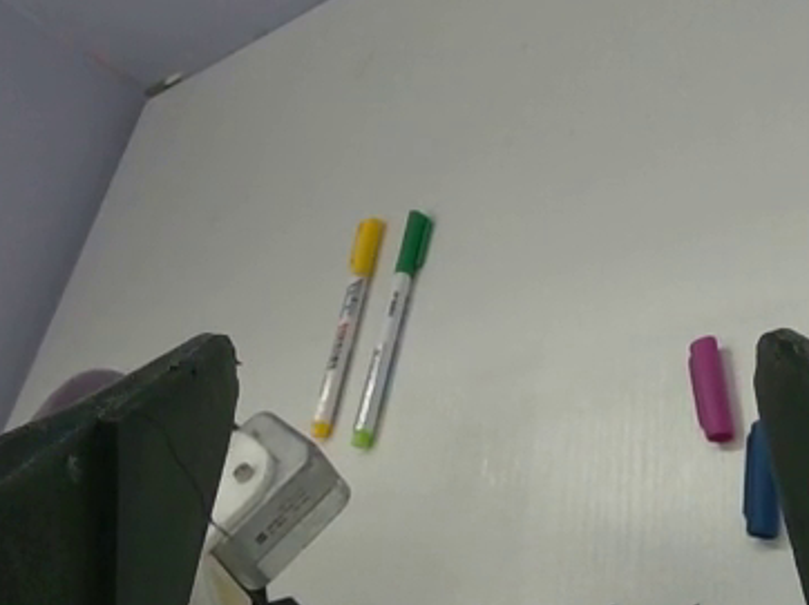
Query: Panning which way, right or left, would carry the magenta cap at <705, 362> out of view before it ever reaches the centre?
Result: left
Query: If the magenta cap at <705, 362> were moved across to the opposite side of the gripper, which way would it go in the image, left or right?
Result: left
